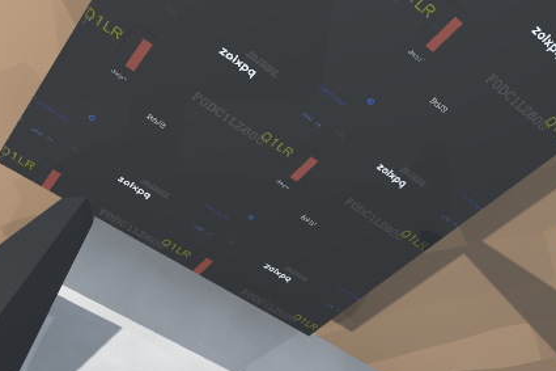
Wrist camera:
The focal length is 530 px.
From the wrist camera, does the spot at <304, 359> show up left or right of the gripper? Tell me briefly. Answer: The answer is left.
What is the depth value of the book? Round it. Tell me briefly. Answer: That's 16cm.
How much approach distance remains between the fingertips and the spot at <304, 359>? Round it. Tell me briefly. Answer: 7cm ahead.
Along the line the hand is pointing, how far ahead of the fingertips does the spot at <408, 108> lie? Round it. Tell me briefly. Answer: About 7cm.
